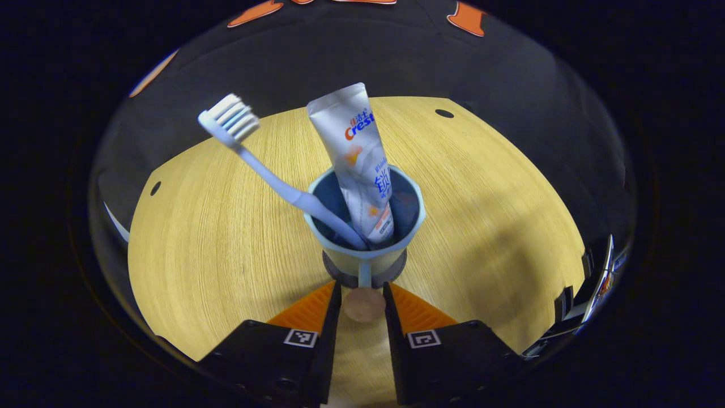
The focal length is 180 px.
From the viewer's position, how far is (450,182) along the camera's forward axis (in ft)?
0.910

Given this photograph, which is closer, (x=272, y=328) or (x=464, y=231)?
(x=272, y=328)

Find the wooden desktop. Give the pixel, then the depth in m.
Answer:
[215, 238], 0.221 m

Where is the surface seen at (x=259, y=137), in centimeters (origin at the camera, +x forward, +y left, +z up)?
(36.9, 25.9, 19.6)

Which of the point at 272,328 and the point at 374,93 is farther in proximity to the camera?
the point at 374,93

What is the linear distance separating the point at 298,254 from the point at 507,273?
12.27 inches

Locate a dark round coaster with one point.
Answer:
[338,275]

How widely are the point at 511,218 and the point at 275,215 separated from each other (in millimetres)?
400

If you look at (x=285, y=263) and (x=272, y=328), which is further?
(x=285, y=263)

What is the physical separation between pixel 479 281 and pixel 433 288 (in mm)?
74

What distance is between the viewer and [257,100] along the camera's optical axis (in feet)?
1.053

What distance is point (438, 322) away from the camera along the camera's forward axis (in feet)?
0.241

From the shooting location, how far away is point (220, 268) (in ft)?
0.639

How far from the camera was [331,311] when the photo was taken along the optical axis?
0.090 metres

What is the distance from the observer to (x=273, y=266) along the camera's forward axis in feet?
0.680

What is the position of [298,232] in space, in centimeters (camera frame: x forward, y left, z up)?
(23.7, 8.8, -4.1)

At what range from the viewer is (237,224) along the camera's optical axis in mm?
239

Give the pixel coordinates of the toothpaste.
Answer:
[357, 165]

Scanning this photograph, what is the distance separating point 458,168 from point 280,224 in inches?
12.87

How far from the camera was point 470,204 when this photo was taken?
9.99 inches

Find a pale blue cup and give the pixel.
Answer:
(361,260)

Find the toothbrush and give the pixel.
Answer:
(272,176)
